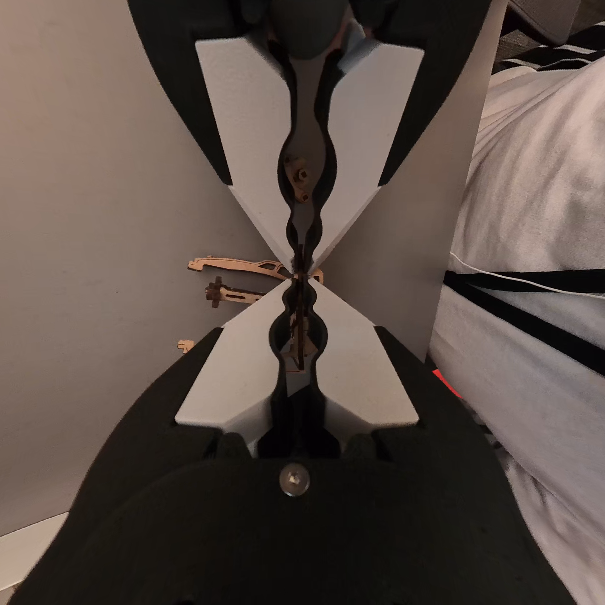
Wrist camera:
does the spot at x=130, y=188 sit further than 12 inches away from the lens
No.
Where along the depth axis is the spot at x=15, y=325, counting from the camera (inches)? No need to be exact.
5
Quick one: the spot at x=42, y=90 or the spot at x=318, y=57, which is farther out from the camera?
spot at x=318, y=57
